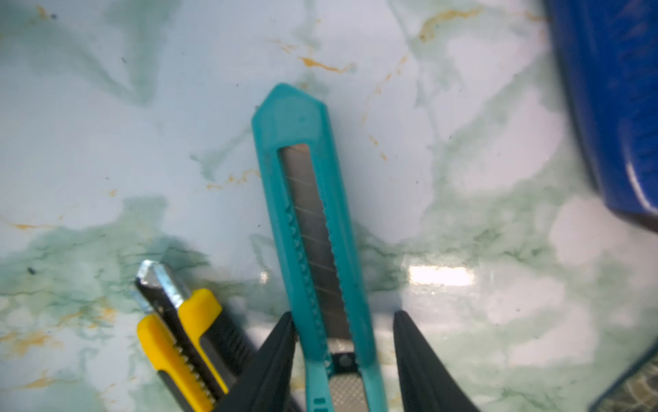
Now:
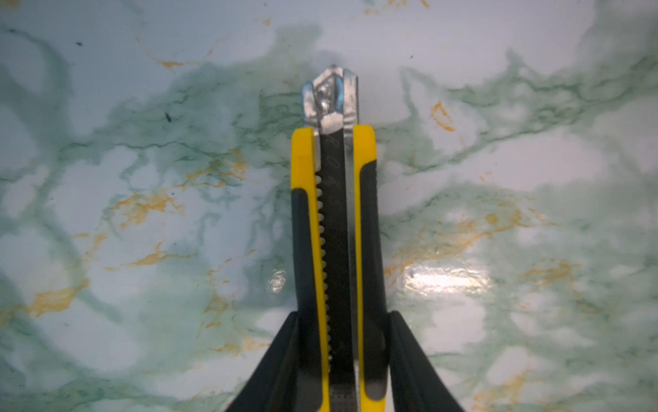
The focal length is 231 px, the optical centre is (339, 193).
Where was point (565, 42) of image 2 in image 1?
[410, 216]
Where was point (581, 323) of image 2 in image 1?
out of view
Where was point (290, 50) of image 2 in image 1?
[140, 218]
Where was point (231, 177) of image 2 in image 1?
[102, 320]
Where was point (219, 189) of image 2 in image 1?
[93, 329]
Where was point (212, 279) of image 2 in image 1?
[100, 399]
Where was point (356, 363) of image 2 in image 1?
out of view
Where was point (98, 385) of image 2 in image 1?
out of view
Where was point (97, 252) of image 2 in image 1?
out of view
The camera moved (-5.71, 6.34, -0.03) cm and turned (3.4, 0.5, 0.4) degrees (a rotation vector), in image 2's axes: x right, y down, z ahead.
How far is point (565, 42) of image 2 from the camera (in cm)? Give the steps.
In image 1: (410, 216)
Lens distortion: small, but non-square pixels can throw off triangulation
Depth ≈ 8.3 cm
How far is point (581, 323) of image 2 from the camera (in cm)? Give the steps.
In image 1: out of view, so can't triangulate
Depth ≈ 10.7 cm
